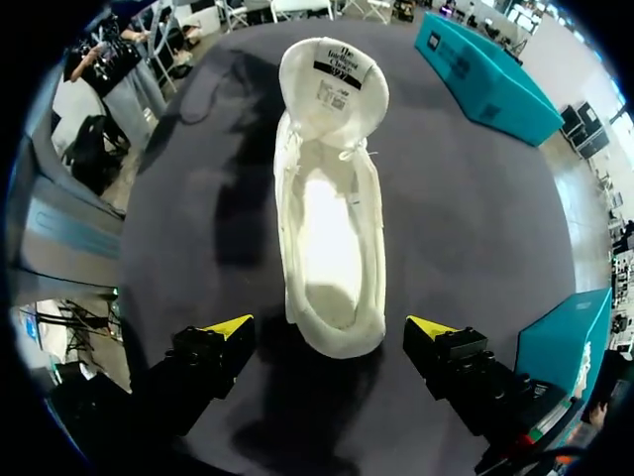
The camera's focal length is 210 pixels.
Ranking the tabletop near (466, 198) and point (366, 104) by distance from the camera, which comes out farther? The tabletop near (466, 198) lies farther out.
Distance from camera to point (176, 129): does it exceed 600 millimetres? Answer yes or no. No.
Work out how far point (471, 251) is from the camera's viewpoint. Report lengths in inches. The camera is 9.2 inches from point (471, 251).
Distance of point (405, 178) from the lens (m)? The camera is 0.252 metres from point (405, 178).
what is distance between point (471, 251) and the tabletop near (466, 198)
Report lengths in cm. Roughly 7.7 centimetres.
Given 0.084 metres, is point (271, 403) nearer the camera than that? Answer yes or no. No.
